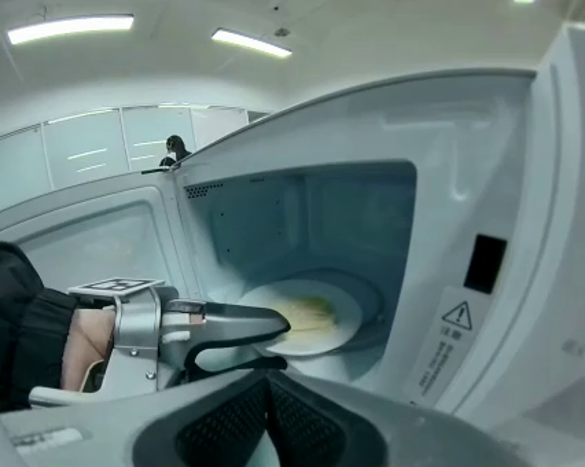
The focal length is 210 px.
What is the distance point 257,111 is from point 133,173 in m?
4.515

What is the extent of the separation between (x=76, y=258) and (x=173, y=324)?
7.14 inches

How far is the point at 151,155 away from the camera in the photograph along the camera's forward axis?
2671 millimetres

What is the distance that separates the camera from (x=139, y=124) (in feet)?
8.114

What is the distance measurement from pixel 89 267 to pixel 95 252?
0.021 m

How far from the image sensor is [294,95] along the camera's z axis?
4232 mm

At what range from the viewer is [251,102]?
12.674 feet

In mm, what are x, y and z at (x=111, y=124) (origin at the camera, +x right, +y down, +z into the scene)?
(-2429, -1641, 2172)

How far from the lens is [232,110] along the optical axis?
11.815 ft

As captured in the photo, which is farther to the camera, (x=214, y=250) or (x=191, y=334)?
(x=214, y=250)

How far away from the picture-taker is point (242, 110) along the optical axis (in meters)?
3.748

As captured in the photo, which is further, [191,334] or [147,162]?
[147,162]

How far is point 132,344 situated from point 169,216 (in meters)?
0.196

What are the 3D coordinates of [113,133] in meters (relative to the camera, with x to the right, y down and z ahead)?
(-2.423, -1.505, 2.214)

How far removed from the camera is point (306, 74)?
386.4 centimetres

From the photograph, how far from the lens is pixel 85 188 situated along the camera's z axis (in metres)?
0.175

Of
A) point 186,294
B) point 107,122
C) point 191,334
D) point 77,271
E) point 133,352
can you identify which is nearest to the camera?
point 133,352

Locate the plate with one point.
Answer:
(338, 323)
